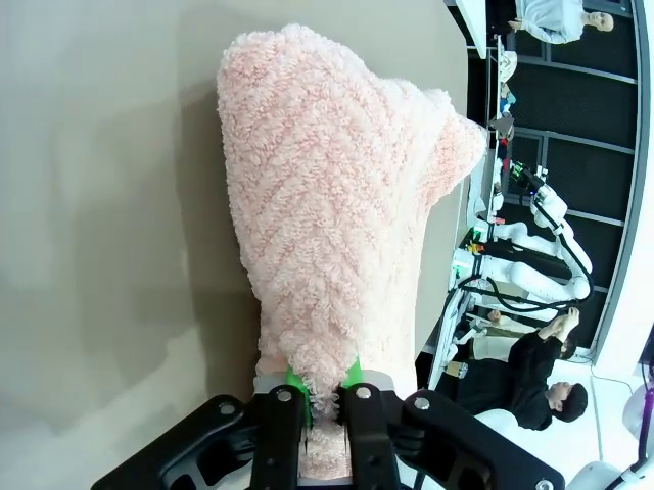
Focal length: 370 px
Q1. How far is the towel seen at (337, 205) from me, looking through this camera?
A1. The camera is 11 centimeters from the towel seen at (337, 205).

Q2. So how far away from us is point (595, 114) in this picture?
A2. Approximately 317 centimeters.

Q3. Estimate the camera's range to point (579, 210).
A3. Around 355 centimeters.

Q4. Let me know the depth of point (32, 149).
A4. Maybe 8 centimeters.

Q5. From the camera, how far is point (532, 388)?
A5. I'd estimate 174 centimeters.

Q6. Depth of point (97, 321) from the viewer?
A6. About 11 centimeters.

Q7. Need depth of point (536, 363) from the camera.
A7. The camera is 174 centimeters from point (536, 363).

